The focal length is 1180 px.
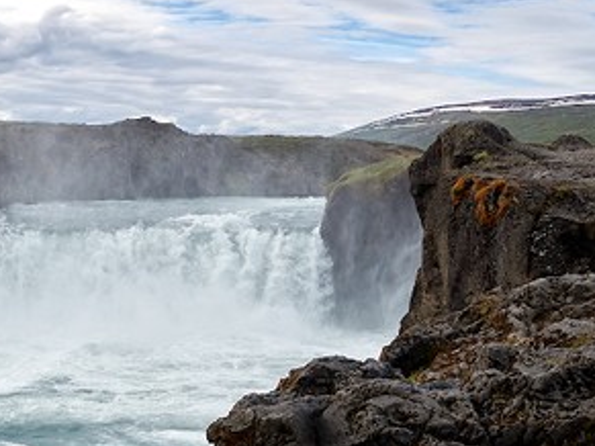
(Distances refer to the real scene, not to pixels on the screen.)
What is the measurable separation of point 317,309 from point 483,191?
99.9ft

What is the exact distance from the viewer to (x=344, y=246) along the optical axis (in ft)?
210

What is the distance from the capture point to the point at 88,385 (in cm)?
4852

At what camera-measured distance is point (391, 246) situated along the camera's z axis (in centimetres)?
6307

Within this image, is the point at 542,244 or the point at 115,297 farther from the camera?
the point at 115,297

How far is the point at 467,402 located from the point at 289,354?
37.8 metres

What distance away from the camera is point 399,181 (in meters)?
65.9

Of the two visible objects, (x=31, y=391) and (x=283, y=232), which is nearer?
(x=31, y=391)

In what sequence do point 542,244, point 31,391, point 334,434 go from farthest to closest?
point 31,391
point 542,244
point 334,434

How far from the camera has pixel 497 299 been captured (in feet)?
87.5

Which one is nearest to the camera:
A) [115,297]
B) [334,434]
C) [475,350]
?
[334,434]

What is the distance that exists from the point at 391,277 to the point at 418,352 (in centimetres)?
3736

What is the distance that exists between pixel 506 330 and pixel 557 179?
430 inches

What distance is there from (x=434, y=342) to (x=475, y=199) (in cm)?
1028

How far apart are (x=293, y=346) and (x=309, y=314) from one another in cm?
599

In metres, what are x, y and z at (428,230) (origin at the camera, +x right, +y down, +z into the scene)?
(4.33, 0.27, 39.84)

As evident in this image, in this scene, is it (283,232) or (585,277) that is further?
(283,232)

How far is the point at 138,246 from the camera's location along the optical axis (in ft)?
227

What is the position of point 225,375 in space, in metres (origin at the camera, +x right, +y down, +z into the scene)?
(-3.07, 6.52, 50.17)

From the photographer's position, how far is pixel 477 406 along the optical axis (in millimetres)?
18622

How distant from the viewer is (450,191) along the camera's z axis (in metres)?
36.9

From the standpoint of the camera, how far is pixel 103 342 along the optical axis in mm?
60851

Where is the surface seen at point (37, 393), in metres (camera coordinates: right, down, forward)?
(-10.46, 6.88, 46.76)
